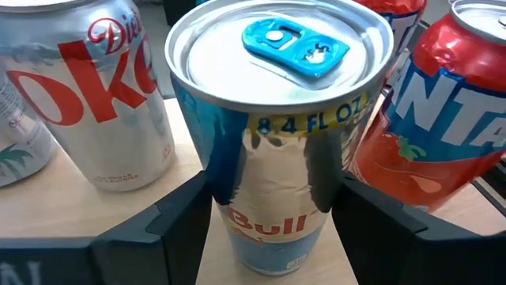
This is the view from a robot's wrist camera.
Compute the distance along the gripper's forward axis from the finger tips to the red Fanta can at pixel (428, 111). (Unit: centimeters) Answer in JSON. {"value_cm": 2.3}
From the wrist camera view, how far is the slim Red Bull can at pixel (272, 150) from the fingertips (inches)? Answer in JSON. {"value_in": 2.0}
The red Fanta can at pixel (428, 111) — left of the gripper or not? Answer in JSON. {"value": false}
